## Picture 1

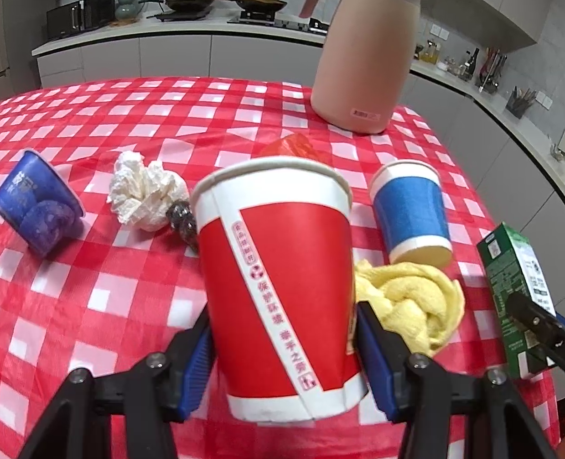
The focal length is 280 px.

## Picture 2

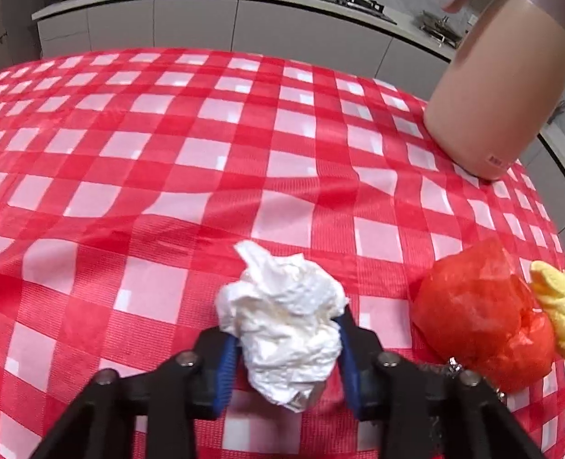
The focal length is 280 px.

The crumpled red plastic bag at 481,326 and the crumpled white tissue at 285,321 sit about 0.100 m from each other.
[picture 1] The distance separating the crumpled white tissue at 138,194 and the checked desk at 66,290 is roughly 0.094 m.
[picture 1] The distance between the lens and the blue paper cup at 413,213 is 0.196 m.
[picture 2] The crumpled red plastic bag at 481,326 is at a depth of 0.106 m.
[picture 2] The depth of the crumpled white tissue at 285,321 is 0.095 m.
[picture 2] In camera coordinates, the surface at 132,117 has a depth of 0.195 m.
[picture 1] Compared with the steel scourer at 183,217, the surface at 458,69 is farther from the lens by 1.364 m.
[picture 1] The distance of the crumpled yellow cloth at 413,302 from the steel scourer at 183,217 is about 0.159 m.
